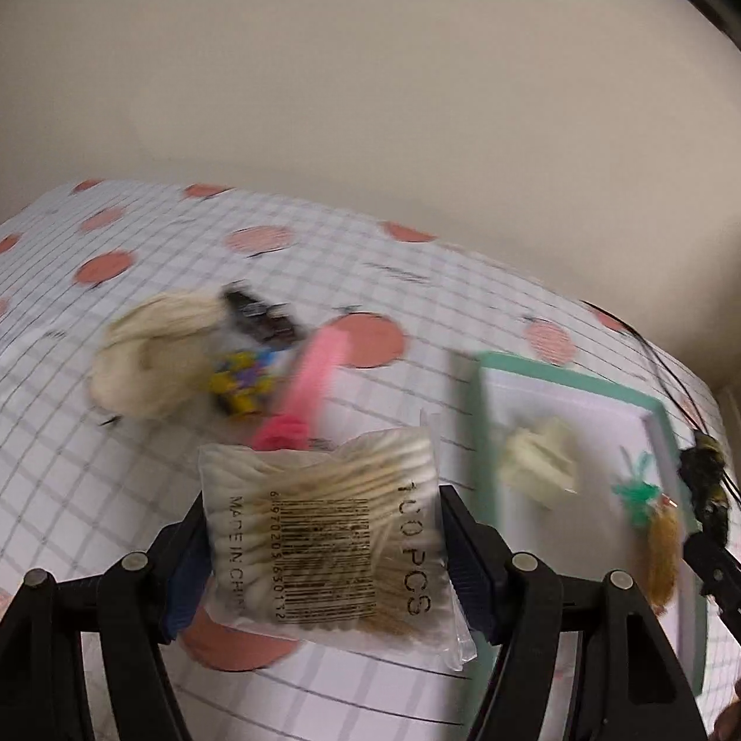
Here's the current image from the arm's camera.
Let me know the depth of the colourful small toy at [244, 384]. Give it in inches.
Looks like 8.1 inches.
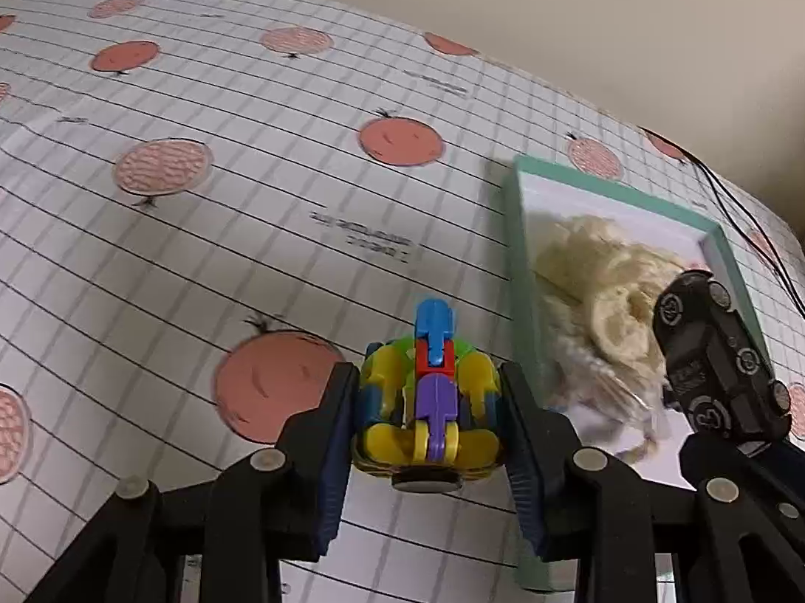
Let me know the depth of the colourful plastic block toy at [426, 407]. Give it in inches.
Looks like 3.7 inches.
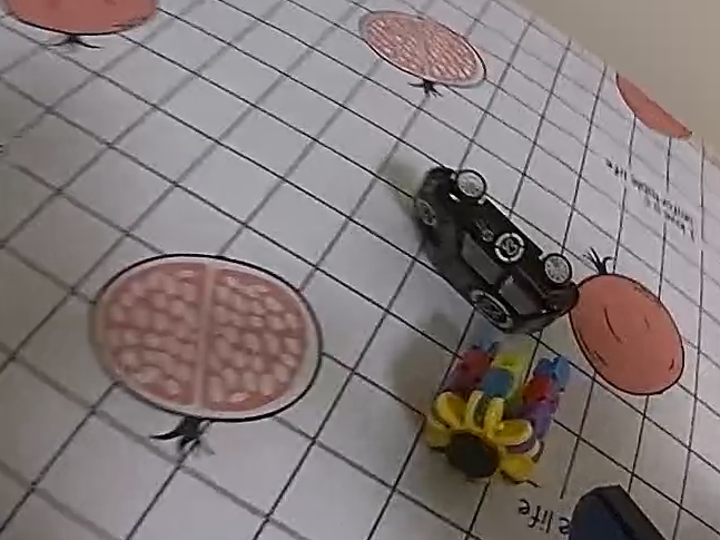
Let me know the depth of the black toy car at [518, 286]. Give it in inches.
Looks like 9.1 inches.
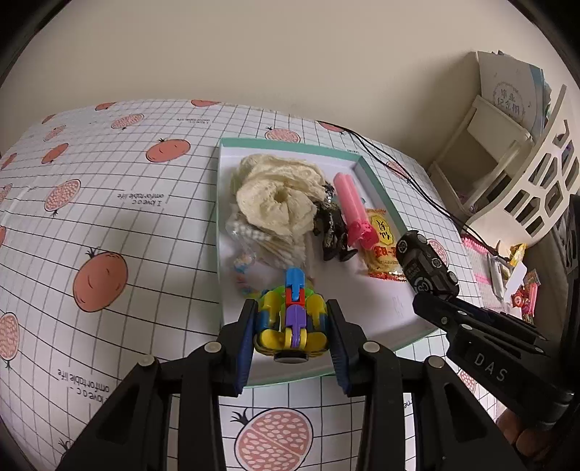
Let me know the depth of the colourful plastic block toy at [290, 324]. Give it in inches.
Looks like 3.6 inches.
